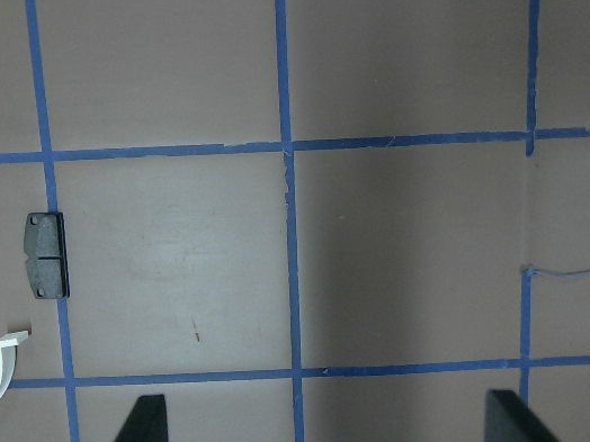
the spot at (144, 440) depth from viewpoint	123 mm
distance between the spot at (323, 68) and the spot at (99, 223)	271 mm
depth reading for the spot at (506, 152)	524 mm
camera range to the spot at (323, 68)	506 mm
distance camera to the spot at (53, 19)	491 mm
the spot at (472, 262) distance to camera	540 mm
